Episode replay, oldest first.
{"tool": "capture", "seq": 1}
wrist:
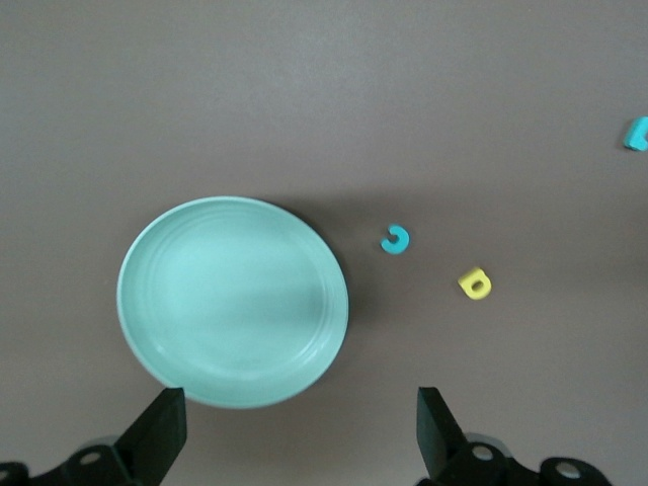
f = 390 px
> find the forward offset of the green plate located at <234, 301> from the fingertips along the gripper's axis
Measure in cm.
19.4 cm
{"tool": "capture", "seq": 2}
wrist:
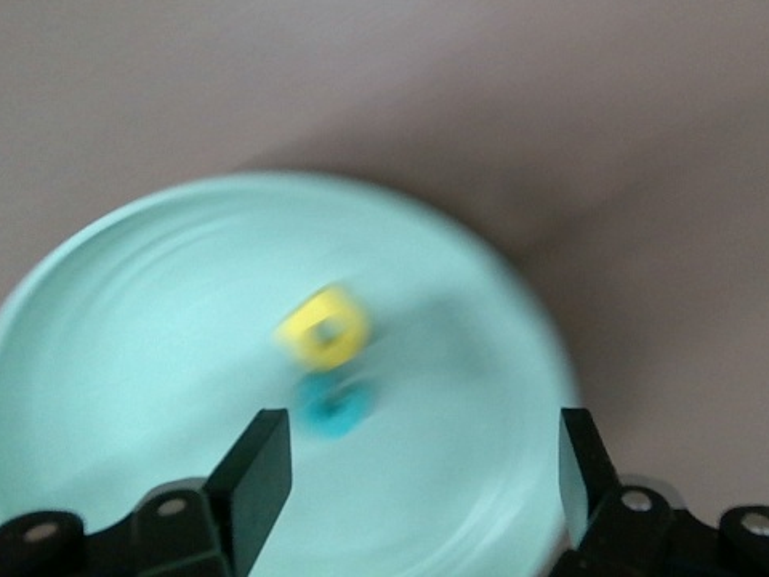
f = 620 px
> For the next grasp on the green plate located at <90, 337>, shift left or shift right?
left
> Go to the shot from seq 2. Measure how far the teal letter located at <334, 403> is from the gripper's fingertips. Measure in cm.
6.9 cm
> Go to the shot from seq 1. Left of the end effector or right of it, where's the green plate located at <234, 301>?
left
